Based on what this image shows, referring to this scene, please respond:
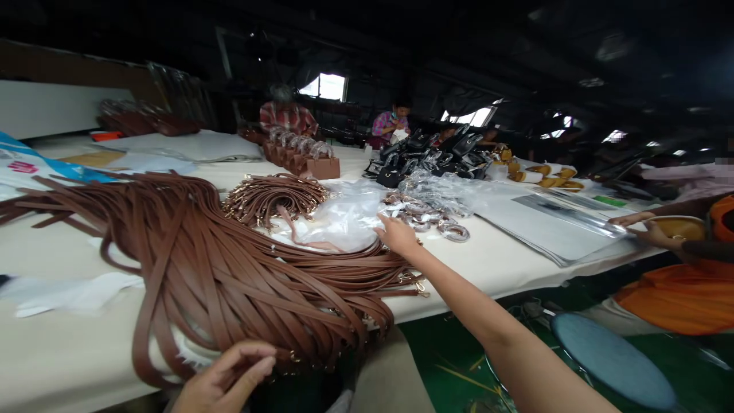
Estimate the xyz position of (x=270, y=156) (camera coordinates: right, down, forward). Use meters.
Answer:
(-0.578, -0.380, 1.054)

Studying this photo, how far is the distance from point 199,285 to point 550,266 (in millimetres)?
967

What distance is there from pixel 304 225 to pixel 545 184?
2.324 meters

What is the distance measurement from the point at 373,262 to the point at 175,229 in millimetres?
495

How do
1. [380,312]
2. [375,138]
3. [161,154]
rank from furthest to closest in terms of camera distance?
[375,138] → [161,154] → [380,312]

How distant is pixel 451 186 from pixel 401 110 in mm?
1284

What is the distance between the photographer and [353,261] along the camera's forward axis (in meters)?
0.404

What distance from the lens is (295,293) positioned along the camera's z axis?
32.6cm

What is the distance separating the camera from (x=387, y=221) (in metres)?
0.432

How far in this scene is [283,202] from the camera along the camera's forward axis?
631 mm

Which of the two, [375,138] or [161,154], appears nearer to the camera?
[161,154]

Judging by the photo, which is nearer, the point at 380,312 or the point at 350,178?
the point at 380,312

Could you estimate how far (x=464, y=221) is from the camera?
29.68 inches

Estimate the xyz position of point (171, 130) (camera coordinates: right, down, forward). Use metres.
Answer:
(-1.184, -0.590, 1.073)

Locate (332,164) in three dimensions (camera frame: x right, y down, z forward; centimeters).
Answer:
(-18.0, -26.8, 90.6)

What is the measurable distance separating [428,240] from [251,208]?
1.895 feet

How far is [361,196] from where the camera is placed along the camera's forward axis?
0.650m

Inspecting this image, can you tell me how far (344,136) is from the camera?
2909 mm

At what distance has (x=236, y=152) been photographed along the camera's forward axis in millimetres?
1053

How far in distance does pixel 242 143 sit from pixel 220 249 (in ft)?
3.905

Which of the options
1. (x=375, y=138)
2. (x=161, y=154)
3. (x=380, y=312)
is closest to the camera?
(x=380, y=312)

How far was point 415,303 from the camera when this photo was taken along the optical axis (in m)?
0.411

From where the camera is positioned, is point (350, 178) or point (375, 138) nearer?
point (350, 178)
